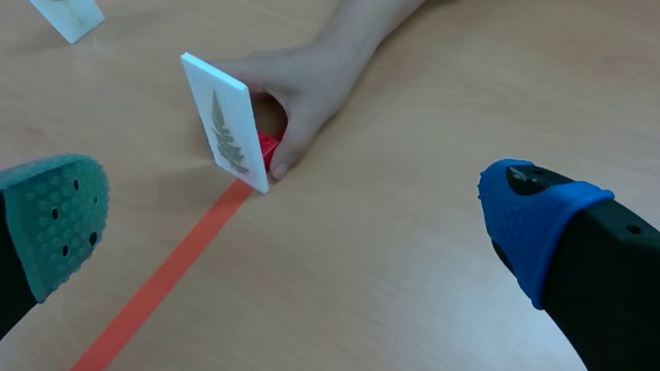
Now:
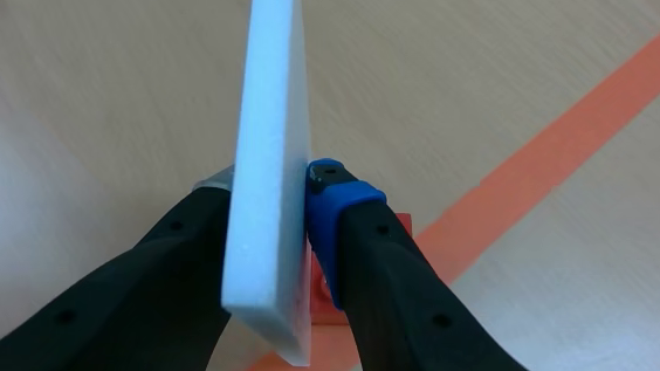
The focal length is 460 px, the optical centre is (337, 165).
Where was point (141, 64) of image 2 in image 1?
[117, 133]
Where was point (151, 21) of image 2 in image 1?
[115, 114]
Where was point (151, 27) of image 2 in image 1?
[116, 116]
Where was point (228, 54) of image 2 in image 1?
[157, 116]
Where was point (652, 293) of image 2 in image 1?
[357, 147]
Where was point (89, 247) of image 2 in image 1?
[120, 206]
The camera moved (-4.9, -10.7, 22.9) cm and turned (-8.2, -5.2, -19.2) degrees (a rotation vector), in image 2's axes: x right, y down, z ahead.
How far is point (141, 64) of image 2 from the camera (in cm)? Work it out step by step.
Same point in image 1: (117, 133)
Lens distortion: small
With the camera's turn undone = (117, 133) rotated by (8.2, 5.2, 19.2) degrees = (193, 5)
Disparity in y = 5 - 64 = -59 px
Pixels from centre = 5 - 165 = -160 px
Depth = (focal length · move down - pixels from centre · move ahead) / disparity = (460 · (-10.7) - (-160) · 22.9) / (-59) = (-4922 - (-3664)) / (-59) = -1258 / (-59) = 21.3 cm
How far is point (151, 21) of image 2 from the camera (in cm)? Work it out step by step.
Same point in image 1: (115, 114)
Lens distortion: small
With the camera's turn undone = (115, 114) rotated by (8.2, 5.2, 19.2) degrees = (196, -14)
Disparity in x = 196 - 151 = 45 px
Pixels from centre = 196 - 337 = -141 px
Depth = (focal length · move right - pixels from centre · move ahead) / disparity = (460 · (-4.9) - (-141) · 22.9) / 45 = (-2254 - (-3228.9)) / 45 = 974.9 / 45 = 21.7 cm
